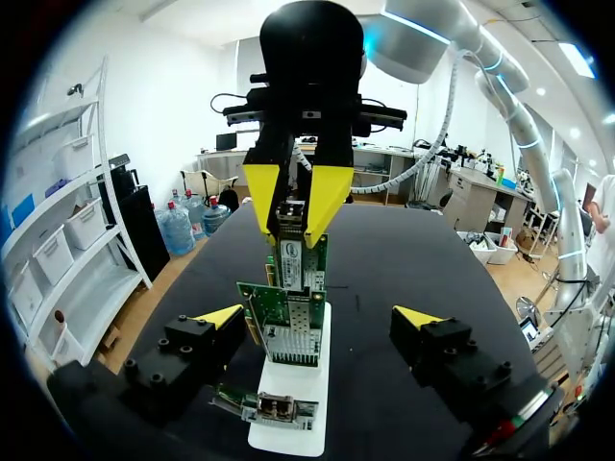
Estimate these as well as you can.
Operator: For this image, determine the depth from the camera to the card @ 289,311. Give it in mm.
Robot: approx. 148mm
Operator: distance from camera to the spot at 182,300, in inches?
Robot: approx. 11.3in
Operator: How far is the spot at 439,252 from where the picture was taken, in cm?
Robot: approx. 42.8cm
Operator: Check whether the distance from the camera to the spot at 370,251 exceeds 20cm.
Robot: yes
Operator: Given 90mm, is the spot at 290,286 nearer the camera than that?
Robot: no
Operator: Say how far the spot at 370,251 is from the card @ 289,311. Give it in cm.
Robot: approx. 31.8cm
